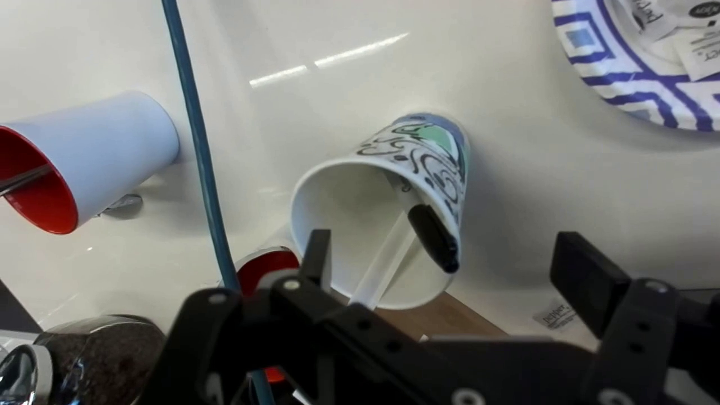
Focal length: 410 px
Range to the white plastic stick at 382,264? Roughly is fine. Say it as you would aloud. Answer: Twenty-one centimetres
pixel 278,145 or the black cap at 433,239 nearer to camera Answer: The black cap at 433,239
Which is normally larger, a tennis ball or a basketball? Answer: A basketball is normally larger than a tennis ball.
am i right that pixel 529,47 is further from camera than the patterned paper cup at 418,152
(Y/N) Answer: Y
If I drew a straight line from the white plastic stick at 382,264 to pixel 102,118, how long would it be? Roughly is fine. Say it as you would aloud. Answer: Twenty-five centimetres
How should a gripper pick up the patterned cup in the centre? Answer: It should grip the cup gently by its sides so that the cup is not crushed and its contents do not fall out.
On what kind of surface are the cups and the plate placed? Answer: They are on a smooth, glossy, white surface that reflects the light.
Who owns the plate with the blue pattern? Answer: The photo does not show that.
